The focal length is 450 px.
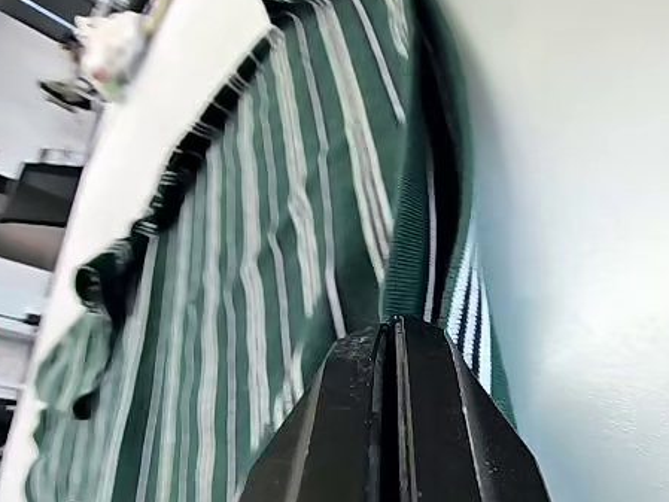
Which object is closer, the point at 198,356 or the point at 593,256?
the point at 593,256

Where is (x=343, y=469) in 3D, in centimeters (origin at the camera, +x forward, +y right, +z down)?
(5.5, 0.1, 2.8)

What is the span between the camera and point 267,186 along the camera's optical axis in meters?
0.27

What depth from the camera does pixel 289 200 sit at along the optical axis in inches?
9.22

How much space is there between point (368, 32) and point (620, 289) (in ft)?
0.58

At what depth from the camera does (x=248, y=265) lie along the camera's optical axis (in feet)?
0.81

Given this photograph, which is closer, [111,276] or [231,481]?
[231,481]

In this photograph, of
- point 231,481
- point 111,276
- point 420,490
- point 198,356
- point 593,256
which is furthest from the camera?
point 111,276

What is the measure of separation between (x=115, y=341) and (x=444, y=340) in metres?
0.38

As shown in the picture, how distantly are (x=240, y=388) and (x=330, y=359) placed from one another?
5.28 inches

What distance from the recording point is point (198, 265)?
1.014 ft

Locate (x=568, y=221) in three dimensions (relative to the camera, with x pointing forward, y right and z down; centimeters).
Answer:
(11.2, 5.9, -0.7)

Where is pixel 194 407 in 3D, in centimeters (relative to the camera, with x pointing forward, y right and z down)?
(23.1, -7.3, 8.1)

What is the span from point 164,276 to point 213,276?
3.75 inches

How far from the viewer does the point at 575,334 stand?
0.10 metres

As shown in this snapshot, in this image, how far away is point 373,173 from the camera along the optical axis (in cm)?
17.8

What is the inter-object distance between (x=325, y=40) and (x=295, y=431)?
9.89 inches

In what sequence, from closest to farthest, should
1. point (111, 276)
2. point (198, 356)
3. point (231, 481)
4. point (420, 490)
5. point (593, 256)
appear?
point (420, 490)
point (593, 256)
point (231, 481)
point (198, 356)
point (111, 276)

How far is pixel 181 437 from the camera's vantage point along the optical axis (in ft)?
0.76

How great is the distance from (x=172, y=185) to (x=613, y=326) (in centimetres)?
36.9

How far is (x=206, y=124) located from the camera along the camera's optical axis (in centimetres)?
37.5

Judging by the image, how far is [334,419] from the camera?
0.203ft

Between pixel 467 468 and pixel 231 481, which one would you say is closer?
pixel 467 468
